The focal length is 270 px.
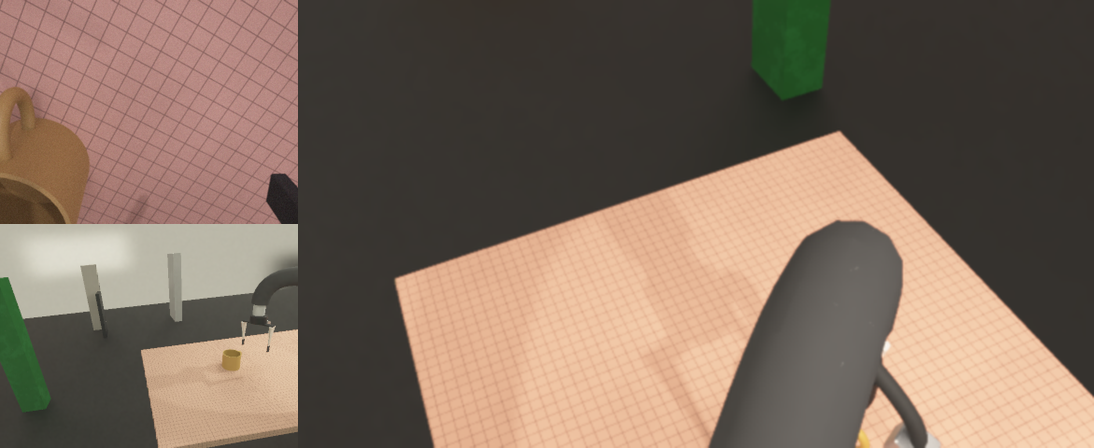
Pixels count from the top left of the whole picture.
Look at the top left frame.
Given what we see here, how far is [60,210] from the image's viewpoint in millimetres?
154

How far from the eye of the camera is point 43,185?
0.149 m

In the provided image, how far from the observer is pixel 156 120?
220mm

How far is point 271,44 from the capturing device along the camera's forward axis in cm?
20.4

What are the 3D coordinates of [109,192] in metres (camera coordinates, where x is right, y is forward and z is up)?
(-0.036, 0.243, -0.072)

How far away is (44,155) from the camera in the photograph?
0.560ft

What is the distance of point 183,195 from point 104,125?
0.098 meters

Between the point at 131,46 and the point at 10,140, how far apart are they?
4.17 inches

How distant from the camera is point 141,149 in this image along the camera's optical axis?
229 millimetres

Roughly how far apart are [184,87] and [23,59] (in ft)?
0.403

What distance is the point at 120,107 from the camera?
0.702ft

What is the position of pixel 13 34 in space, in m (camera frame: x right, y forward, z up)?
(-0.096, 0.189, 0.055)

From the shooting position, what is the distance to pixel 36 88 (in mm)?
204

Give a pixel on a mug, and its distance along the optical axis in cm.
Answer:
[29, 162], 15.8 cm

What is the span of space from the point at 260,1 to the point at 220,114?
86mm
